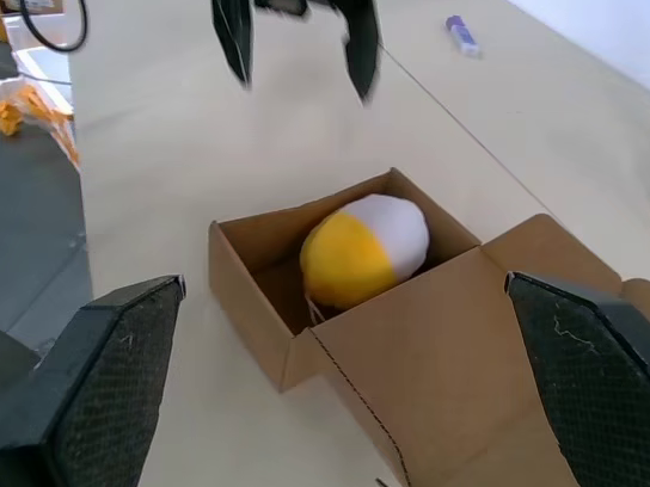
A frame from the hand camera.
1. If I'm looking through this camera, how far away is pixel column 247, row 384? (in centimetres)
27.3
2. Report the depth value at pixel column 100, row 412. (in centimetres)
6.5
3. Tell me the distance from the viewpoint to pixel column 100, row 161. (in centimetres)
39.8
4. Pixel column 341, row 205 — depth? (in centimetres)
31.2
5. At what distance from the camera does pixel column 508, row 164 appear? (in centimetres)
50.6
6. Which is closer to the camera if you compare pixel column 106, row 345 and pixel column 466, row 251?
pixel column 106, row 345
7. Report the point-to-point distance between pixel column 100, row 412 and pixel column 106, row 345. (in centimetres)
0.9
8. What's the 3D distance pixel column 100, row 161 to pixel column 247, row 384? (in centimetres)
24.4
